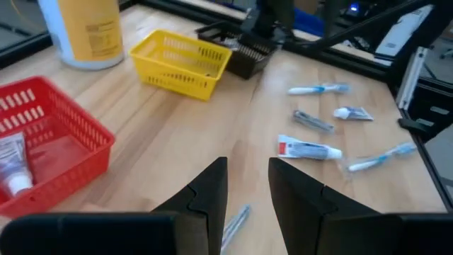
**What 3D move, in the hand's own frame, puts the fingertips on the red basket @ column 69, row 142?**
Left: 0.212 meters, then down: 0.058 meters, then forward: 0.168 meters.

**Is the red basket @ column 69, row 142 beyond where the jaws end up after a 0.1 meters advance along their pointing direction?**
Yes.

